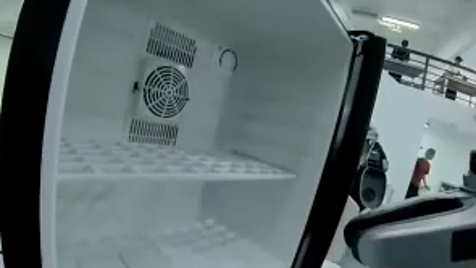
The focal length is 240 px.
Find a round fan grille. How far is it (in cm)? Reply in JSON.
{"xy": [165, 91], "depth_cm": 35.5}
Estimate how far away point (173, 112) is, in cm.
38.2
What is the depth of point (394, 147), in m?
3.491
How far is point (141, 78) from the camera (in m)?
0.331
